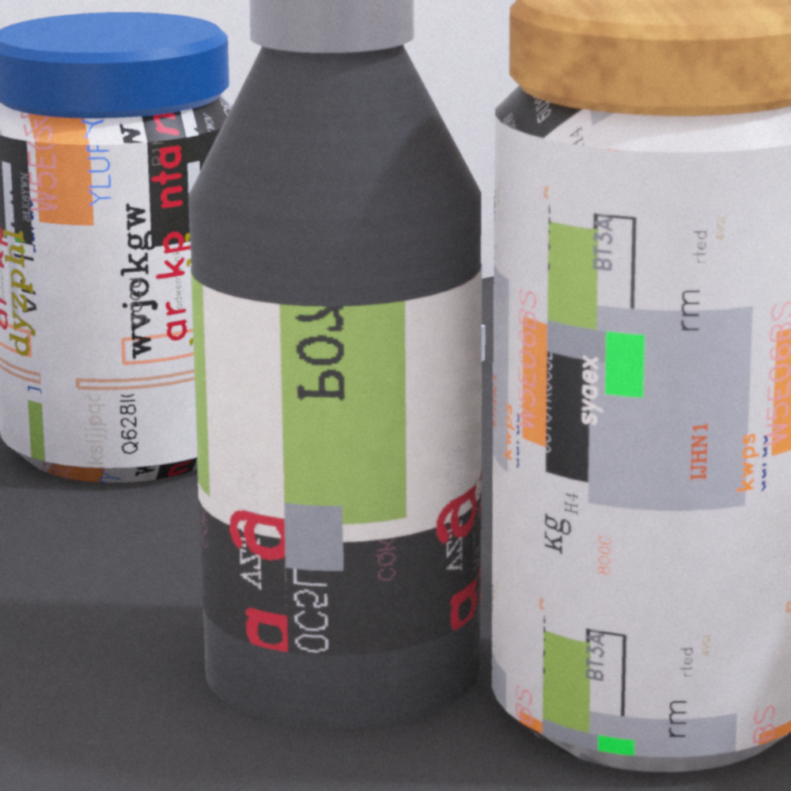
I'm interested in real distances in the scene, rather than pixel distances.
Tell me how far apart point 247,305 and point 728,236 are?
0.089 meters

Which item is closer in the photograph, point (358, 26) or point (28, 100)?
point (358, 26)

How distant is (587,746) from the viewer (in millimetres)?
445

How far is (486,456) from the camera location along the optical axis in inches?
23.90

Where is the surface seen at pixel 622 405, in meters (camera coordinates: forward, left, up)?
(0.423, -0.039, -0.002)

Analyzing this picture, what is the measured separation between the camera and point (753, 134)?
0.410 metres

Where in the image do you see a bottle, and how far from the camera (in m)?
(338, 379), 0.445 m

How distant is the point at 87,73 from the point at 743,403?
199 mm

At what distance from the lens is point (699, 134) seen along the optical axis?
0.408m

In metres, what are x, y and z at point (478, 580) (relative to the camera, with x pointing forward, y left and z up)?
(0.481, -0.016, -0.036)

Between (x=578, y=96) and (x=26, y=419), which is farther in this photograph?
(x=26, y=419)

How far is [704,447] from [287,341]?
7.7 cm

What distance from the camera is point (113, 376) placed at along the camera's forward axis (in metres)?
0.577

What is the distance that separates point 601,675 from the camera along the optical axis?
0.440 m

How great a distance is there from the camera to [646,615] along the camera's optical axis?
434mm

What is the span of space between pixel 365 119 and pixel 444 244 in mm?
27

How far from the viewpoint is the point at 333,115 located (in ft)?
1.442

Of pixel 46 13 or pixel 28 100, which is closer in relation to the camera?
pixel 28 100
